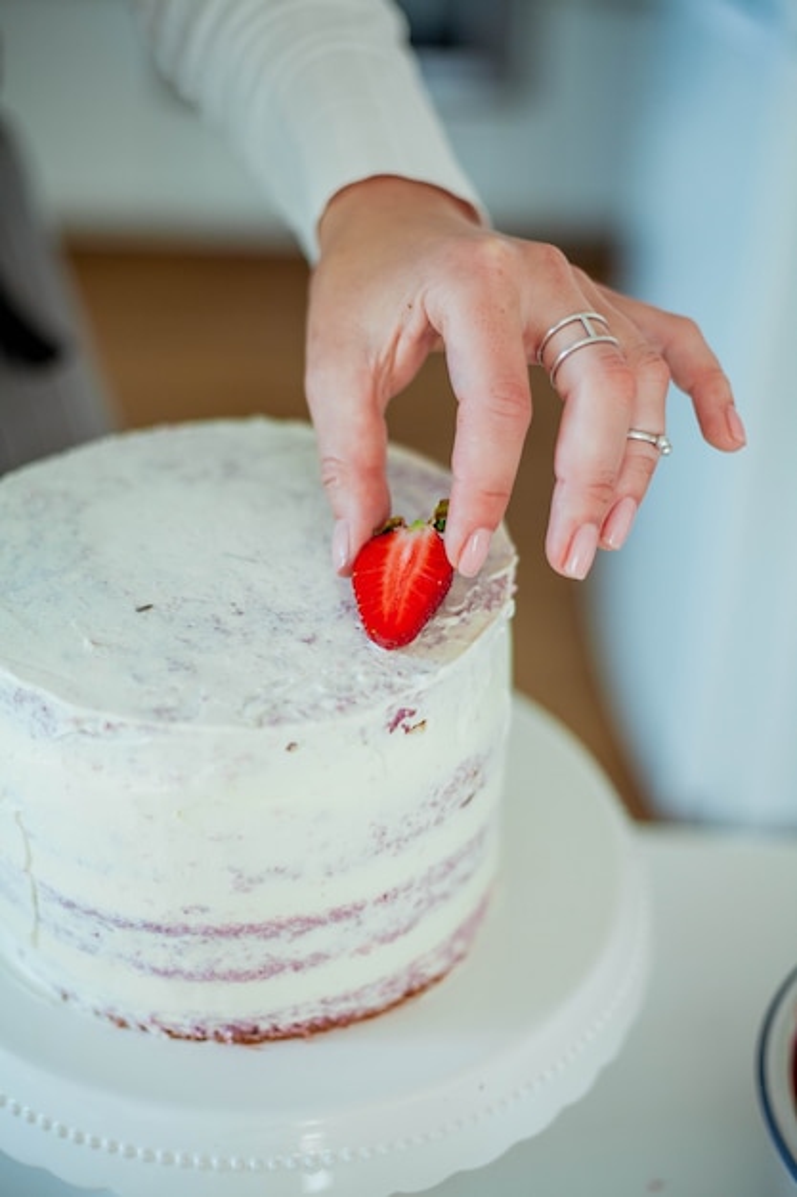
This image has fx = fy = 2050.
* **measured depth of the silver ring at (578, 345) (meters):** 0.500
* **the red strawberry at (402, 578) distance from viewpoint (meters):** 0.502
* **distance camera to the point at (683, 855) (meters):** 0.653
* **the point at (400, 708) z-depth (meters):** 0.492
